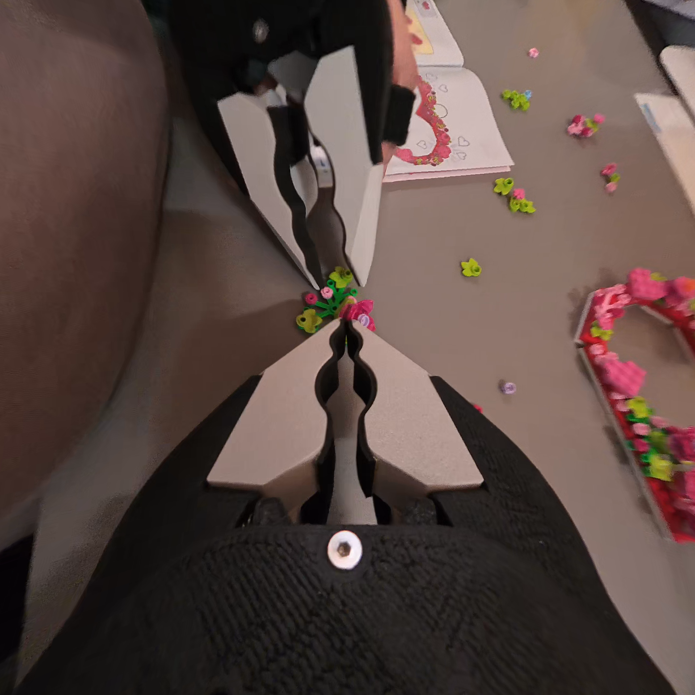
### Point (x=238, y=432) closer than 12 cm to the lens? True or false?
True

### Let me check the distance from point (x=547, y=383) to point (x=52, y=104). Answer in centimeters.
29.7 cm

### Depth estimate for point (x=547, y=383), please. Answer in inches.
8.0 in

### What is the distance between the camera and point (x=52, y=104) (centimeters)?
11.7 cm

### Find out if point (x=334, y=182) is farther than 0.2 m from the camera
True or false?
False

